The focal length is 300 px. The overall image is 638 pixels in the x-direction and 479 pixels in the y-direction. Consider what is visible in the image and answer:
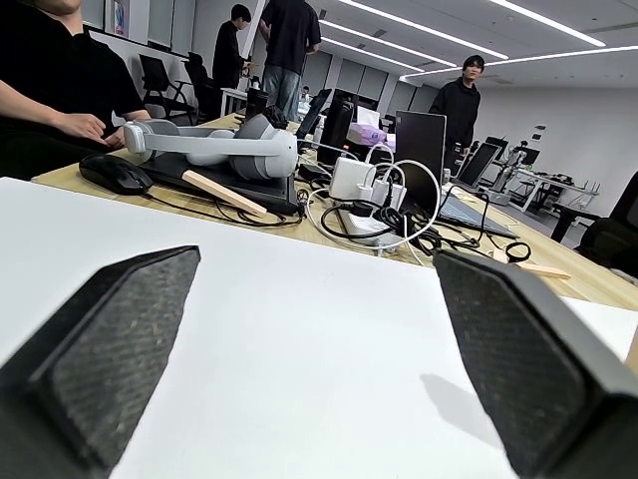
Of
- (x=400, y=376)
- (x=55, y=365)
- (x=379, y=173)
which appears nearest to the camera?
(x=55, y=365)

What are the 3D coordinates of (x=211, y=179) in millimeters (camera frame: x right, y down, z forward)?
(-187, -123, 530)

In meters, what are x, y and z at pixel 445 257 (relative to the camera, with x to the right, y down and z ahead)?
(0.038, 0.003, 0.090)

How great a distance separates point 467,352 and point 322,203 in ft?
2.04

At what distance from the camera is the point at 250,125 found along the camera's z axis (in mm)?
560

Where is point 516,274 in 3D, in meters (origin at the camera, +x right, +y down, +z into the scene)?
(0.044, 0.006, 0.067)

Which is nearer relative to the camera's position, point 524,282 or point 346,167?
point 524,282

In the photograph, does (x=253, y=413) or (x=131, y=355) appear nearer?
(x=131, y=355)

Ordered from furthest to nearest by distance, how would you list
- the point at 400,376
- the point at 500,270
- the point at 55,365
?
the point at 400,376, the point at 500,270, the point at 55,365

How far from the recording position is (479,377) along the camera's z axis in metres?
0.07

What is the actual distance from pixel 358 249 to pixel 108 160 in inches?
16.16

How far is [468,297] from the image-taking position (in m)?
0.08

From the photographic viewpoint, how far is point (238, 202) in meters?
0.49

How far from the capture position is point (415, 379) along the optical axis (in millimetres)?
267

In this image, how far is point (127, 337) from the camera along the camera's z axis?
63 mm

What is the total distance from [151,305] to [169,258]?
0.01 meters

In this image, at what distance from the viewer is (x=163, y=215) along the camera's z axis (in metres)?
0.42

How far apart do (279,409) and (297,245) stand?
263 millimetres

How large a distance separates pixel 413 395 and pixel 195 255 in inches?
8.99

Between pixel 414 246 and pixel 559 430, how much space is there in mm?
524

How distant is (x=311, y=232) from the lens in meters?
0.52

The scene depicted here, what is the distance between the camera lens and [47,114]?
85.6 cm
